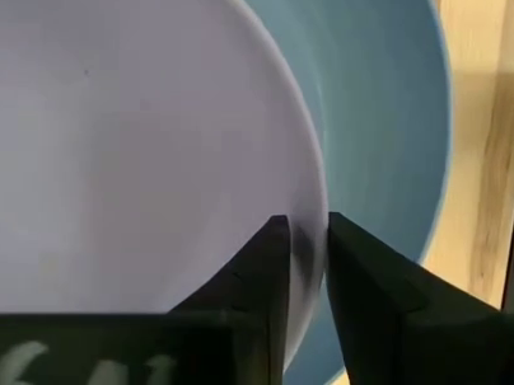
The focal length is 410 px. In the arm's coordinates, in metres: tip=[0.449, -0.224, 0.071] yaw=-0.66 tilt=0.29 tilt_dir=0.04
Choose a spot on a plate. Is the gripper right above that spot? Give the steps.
Plate: at (88, 145)
Going straight down, the gripper lands at: (258, 184)
Offset right in the image ≈ -0.063 m
Offset up in the image ≈ 0.018 m
Image right, in the arm's axes = (cos(yaw), sin(yaw)) = (cos(-0.66), sin(-0.66)) = (0.790, -0.613)
Image up, in the arm's axes = (-sin(yaw), cos(yaw)) = (0.613, 0.790)
Move = offset right * image right + offset up * image up = -0.063 * (0.790, -0.613) + 0.018 * (0.613, 0.790) = (-0.039, 0.053) m
New position = tip + move = (0.449, -0.224) + (-0.039, 0.053) = (0.410, -0.171) m
Distance to move = sqrt((-0.039)^2 + 0.053^2) = 0.066 m
Lined up (within 0.02 m)? 0.066 >= 0.02, so no
